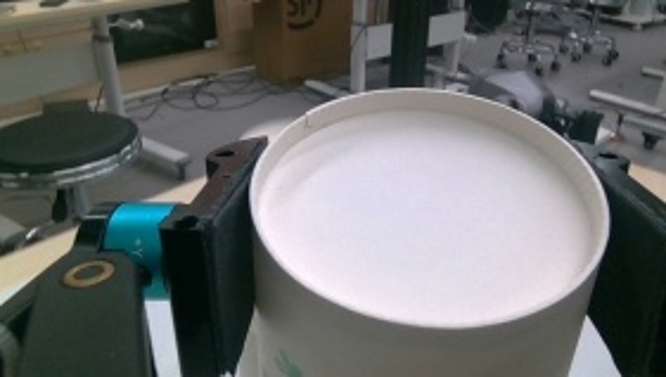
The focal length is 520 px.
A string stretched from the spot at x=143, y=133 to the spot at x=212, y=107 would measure 38 cm.
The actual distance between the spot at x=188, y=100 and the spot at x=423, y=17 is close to 148 cm.
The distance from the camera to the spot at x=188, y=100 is 255 cm.
